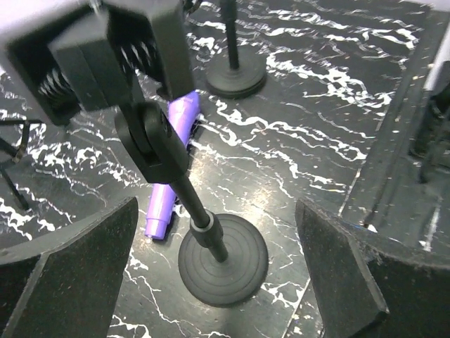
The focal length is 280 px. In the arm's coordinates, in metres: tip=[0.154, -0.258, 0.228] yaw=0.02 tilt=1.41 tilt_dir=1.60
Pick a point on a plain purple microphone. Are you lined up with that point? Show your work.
Plain purple microphone: pixel (185, 108)
Spot straight below the gripper: (236, 275)
Offset right in the picture ≈ -0.066 m
Offset up in the picture ≈ 0.227 m
Picture right, in the arm's axes = (cos(yaw), sin(yaw)) = (cos(0.02), sin(0.02)) = (1.000, 0.020)
Picture up, in the arm's axes = (-sin(yaw), cos(yaw)) = (-0.020, 1.000)
Move = offset right * picture right + offset up * picture up = -0.066 * (1.000, 0.020) + 0.227 * (-0.020, 1.000) = (-0.071, 0.226) m
Goal = tip + move = (0.154, -0.258) + (-0.071, 0.226) = (0.083, -0.032) m
Length of the move = sqrt((-0.071)^2 + 0.226^2) = 0.237 m
Lined up (within 0.02 m)? 0.237 >= 0.02, so no
